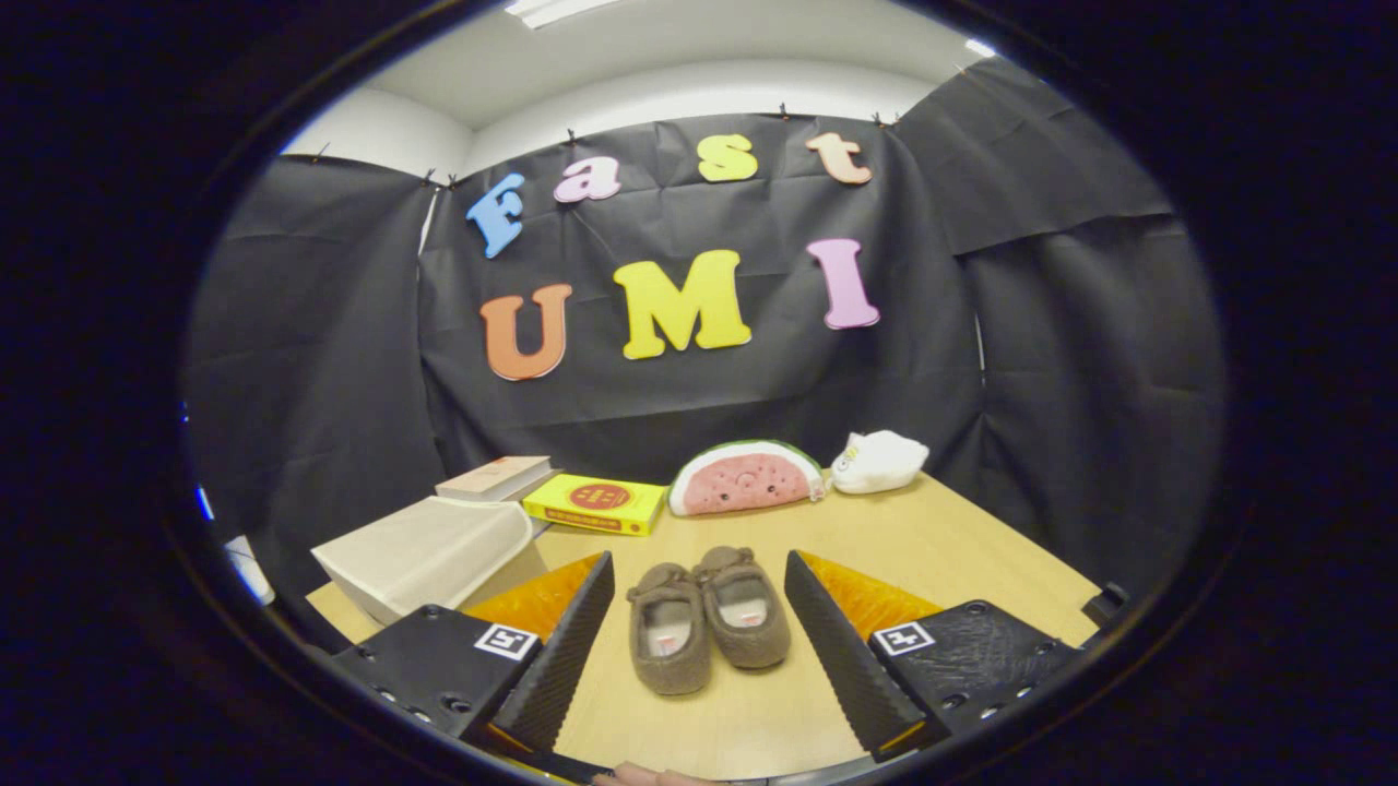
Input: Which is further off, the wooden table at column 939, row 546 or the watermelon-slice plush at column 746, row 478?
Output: the watermelon-slice plush
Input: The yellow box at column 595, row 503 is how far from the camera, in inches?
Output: approx. 24.3 in
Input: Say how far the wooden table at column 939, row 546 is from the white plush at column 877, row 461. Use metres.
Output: approx. 0.234 m
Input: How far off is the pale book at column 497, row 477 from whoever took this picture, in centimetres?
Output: approx. 64.8 cm
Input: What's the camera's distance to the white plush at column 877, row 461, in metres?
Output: approx. 0.587 m
